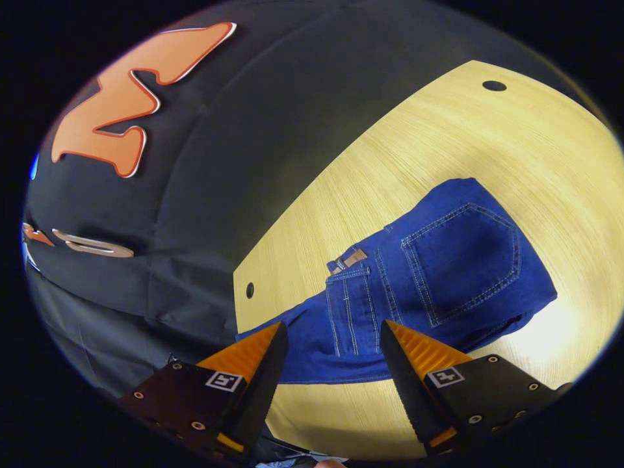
**What depth would a depth sensor at the camera report for the stitched back pocket at x=461, y=257, in cm? A rough figure will do. Answer in a sentence.**
From the lens, the stitched back pocket at x=461, y=257 is about 18 cm away.

**Estimate depth: the jeans at x=429, y=279. I need it in cm. A rough figure will do. Answer in a sentence.**
The jeans at x=429, y=279 appear at a camera distance of 20 cm.

**How far is the surface at x=465, y=254 from me, looking through this camera, in cm? A rough figure will do. Tell me briefly.**
The surface at x=465, y=254 is at a depth of 18 cm.

**Give the 3D distance separating the jeans at x=429, y=279 and the stitched back pocket at x=461, y=257. I need it in cm. A rough figure will do. Answer in a sentence.**
Measured in 3D, the distance from the jeans at x=429, y=279 to the stitched back pocket at x=461, y=257 is 5 cm.

**Next: the surface at x=255, y=90 or the surface at x=177, y=251, which is closer to the camera? Answer in a sentence.**
Of the surface at x=255, y=90 and the surface at x=177, y=251, nearest the camera position is the surface at x=255, y=90.

**Can you measure the surface at x=465, y=254 to the surface at x=437, y=181, in cm? A rough figure will do. Answer in a sentence.**
distance from the surface at x=465, y=254 to the surface at x=437, y=181 is roughly 13 cm

